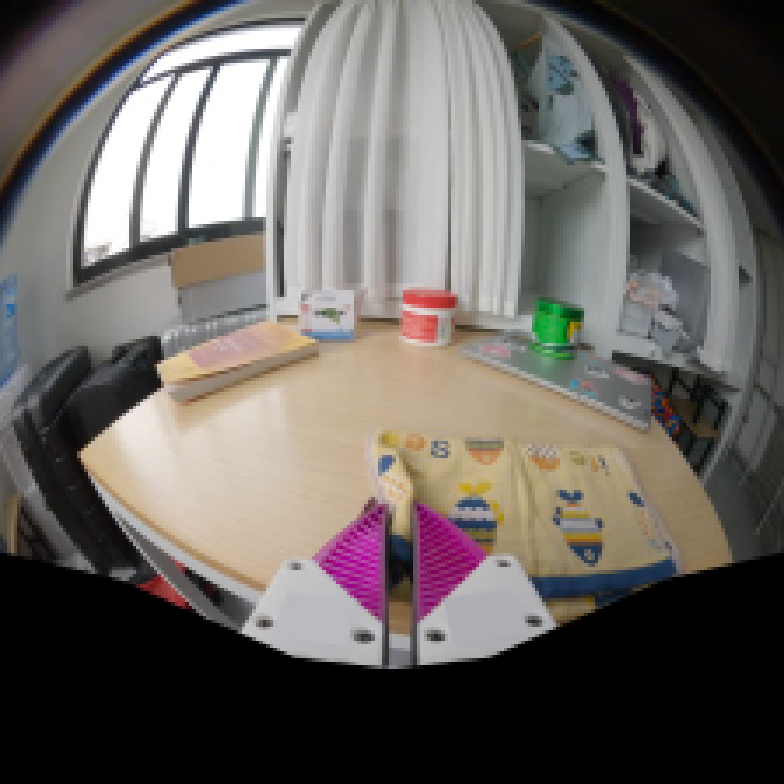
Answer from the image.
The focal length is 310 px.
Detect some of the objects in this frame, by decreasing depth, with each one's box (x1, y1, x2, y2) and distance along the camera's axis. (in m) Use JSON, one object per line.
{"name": "cardboard box", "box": [172, 231, 266, 290], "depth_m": 0.780}
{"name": "small white box", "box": [620, 298, 654, 340], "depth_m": 0.544}
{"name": "small white box", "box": [298, 290, 357, 340], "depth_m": 0.520}
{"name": "white jar with red lid", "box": [399, 287, 458, 346], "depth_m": 0.489}
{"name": "green can", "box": [532, 298, 584, 360], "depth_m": 0.437}
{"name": "yellow book", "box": [158, 322, 318, 402], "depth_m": 0.436}
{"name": "gray laptop", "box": [462, 332, 651, 430], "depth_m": 0.343}

